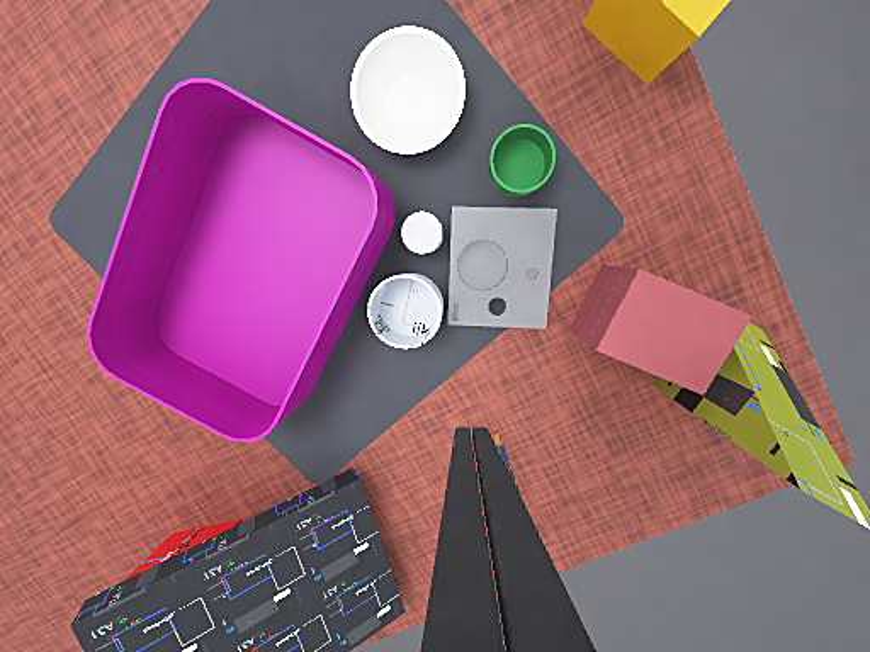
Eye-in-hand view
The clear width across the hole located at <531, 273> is 1.2 centimeters.
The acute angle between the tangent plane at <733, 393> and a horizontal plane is 90°.
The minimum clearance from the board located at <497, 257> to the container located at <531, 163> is 1.1 centimeters.
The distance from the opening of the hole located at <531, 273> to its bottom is 0.4 centimeters.
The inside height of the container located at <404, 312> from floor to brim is 3.9 centimeters.
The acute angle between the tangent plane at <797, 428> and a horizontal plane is 60°.
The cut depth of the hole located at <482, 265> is 0.7 centimeters.
